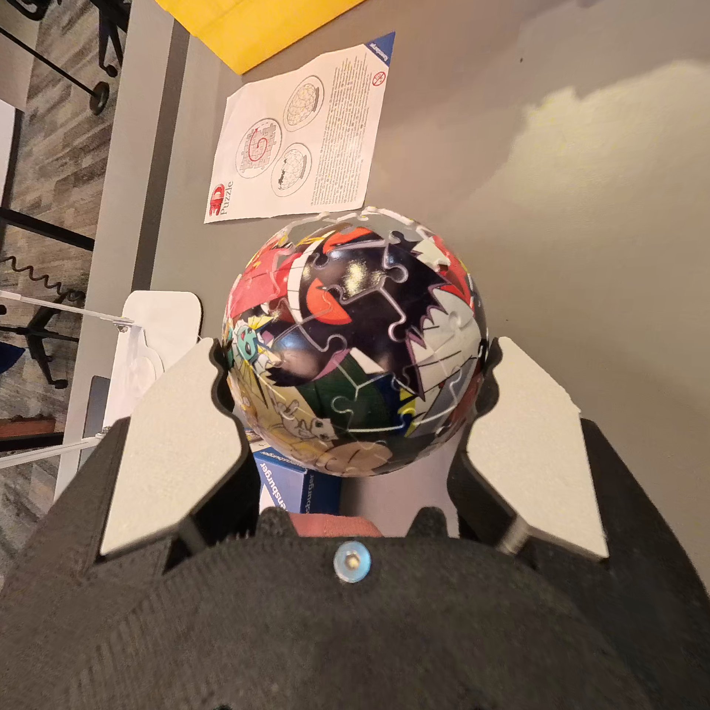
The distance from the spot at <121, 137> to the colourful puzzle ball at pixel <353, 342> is 61.8 centimetres.
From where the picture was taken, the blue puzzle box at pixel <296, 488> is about 19.0 centimetres away.
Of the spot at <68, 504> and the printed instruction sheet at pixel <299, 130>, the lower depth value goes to the spot at <68, 504>.
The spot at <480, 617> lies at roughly 4.3 centimetres from the camera.
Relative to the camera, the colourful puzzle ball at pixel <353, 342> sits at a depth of 9.4 centimetres.
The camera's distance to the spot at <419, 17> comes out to 23.6 centimetres.
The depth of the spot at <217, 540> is 6.6 centimetres.
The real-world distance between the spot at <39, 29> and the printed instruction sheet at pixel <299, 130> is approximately 548.0 centimetres.
